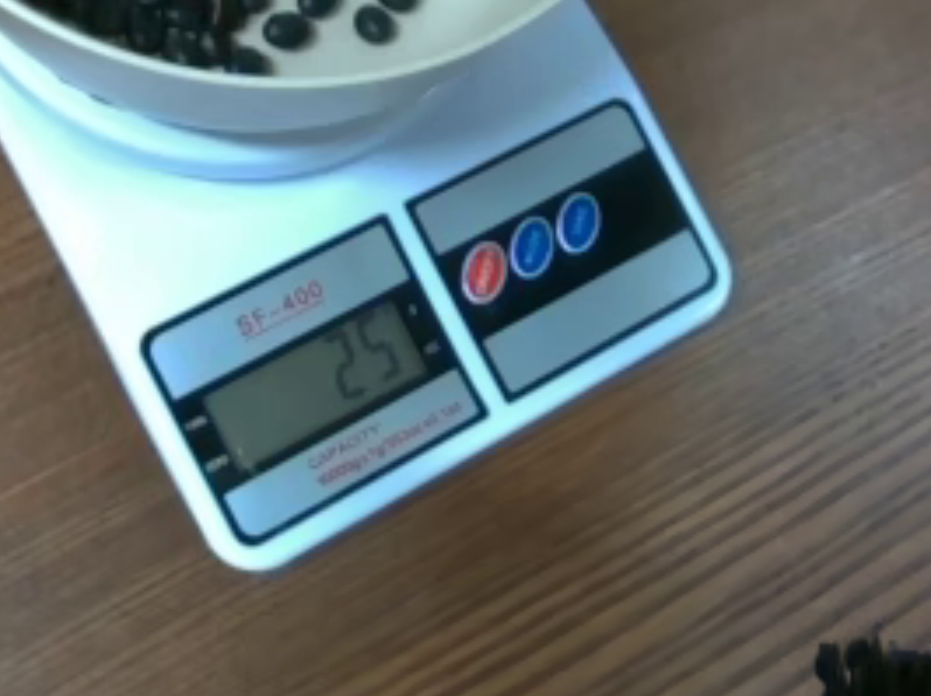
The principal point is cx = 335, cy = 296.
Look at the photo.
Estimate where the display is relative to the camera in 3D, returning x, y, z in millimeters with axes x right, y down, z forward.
(5, 16, 273)
